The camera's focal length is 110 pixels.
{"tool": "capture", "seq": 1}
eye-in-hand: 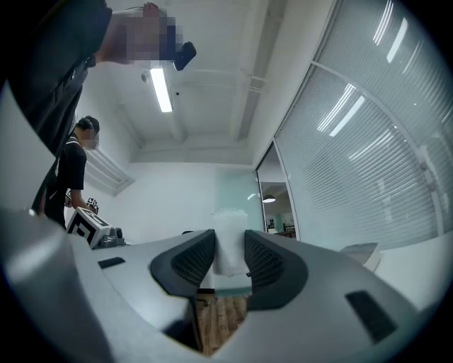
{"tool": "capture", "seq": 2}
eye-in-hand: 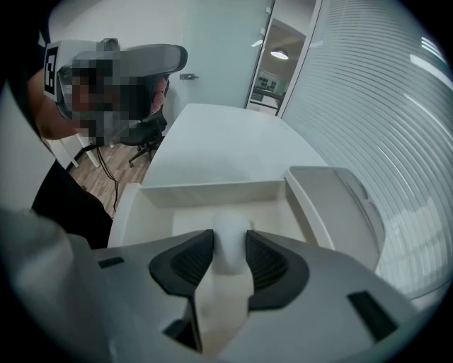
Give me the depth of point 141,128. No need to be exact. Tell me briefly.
Point 141,128 sits about 0.9 m away.
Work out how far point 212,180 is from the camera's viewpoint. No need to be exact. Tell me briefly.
Roughly 0.2 m.
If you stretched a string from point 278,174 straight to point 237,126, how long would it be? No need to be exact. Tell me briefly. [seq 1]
1.5 m
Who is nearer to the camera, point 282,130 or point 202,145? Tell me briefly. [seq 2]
Closer: point 202,145
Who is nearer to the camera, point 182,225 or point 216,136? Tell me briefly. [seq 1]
point 182,225
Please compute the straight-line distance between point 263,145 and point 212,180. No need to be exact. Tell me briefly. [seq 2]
Roughly 0.2 m in a straight line.
